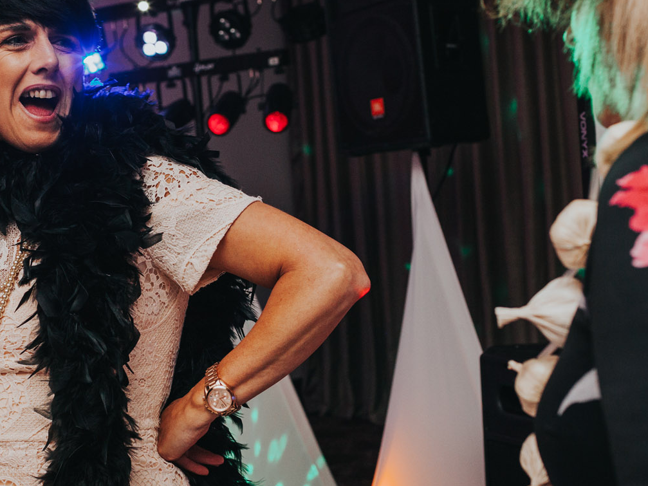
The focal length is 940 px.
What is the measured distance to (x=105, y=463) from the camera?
109cm

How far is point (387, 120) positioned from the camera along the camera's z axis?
3.06 meters

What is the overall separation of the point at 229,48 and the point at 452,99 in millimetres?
1625

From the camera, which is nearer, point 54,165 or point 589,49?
point 589,49

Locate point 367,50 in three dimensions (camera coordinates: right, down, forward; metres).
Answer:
(0.14, -0.64, 3.15)

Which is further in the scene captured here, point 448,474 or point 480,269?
point 480,269

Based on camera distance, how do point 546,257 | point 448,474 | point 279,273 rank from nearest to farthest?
point 279,273, point 448,474, point 546,257

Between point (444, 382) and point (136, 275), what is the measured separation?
1615 mm

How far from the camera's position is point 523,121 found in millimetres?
4246

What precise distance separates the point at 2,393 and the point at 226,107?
3.43 meters

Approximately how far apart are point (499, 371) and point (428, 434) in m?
0.44

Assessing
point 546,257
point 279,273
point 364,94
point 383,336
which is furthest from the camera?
point 383,336

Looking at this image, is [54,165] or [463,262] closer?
[54,165]

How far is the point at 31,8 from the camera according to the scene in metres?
1.18

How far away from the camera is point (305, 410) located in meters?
5.72

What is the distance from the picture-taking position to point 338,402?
552 cm

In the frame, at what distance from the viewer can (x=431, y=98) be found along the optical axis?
2.93m

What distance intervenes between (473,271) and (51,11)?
3.59 metres

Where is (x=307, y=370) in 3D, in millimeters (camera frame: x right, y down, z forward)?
(-104, 793, 5791)

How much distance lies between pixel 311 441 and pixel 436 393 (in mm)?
792

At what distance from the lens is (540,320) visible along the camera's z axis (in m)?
0.71

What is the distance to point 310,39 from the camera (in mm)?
4370

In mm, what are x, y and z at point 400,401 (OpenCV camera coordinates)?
(218, 452, 2656)
